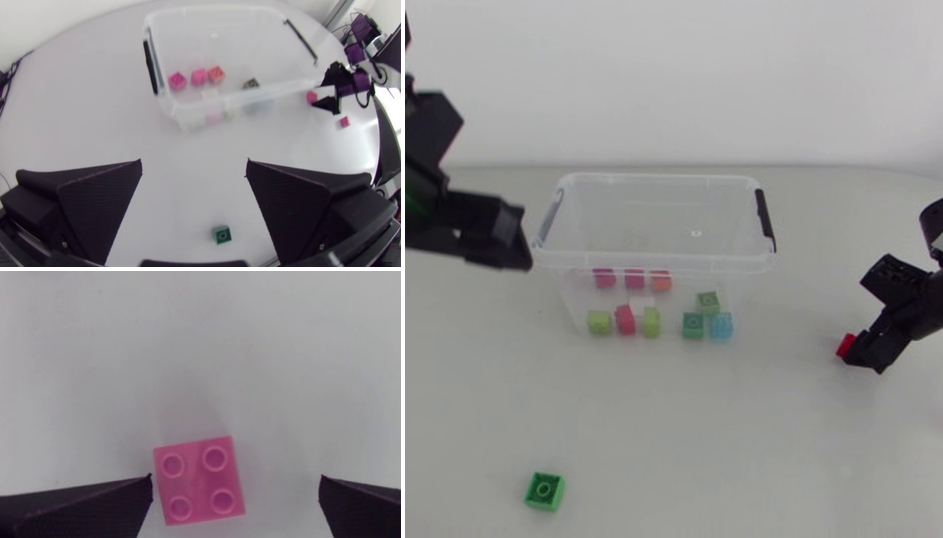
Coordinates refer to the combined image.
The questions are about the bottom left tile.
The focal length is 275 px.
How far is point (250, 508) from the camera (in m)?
0.119
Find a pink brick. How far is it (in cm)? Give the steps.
Position in the image: (203, 481)
Opposite edges: (158, 488), (237, 474)
Size in pixels = √((237 - 158)² + (488 - 474)²) = 80 px
Physical size ≈ 3.1 cm
Distance from the camera = focal length × physical size / size in pixels = 275 × 3.1 / 80 = 10.7 cm
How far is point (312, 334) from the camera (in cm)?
13.5
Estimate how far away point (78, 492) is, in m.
0.062
